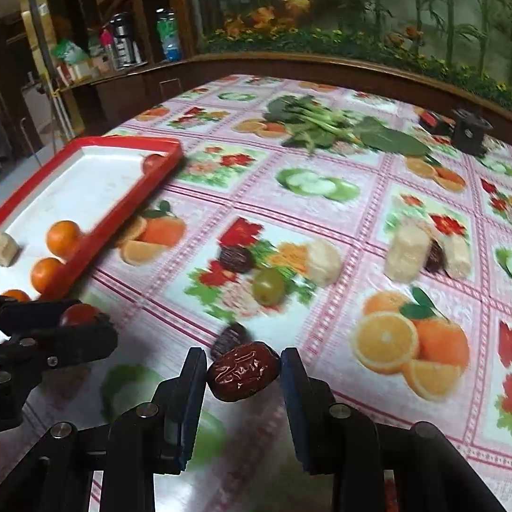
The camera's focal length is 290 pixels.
Input: how wide the green fruit seen at (269, 284) is? No need to be exact. Don't use digits.
Output: two centimetres
Input: Depth reading at the green fruit seen at (269, 284)? No need to be exact. Don't use digits.
Output: eighteen centimetres
Input: Please give distance of the green fruit seen at (269, 284) from the small orange seen at (62, 238). No need to be exact. Don't use digits.
Output: eighteen centimetres
Input: How long is the dark date seen at (245, 370) at its longest point? No need to be exact. Don't use digits.
Output: three centimetres
Input: i need the depth for the small orange seen at (62, 238)
No need to be exact. Don't use digits.
Output: twenty-two centimetres
Input: Estimate the distance from the camera to the dark date seen at (245, 370). No need to be exact. Don't use digits.
Output: eleven centimetres
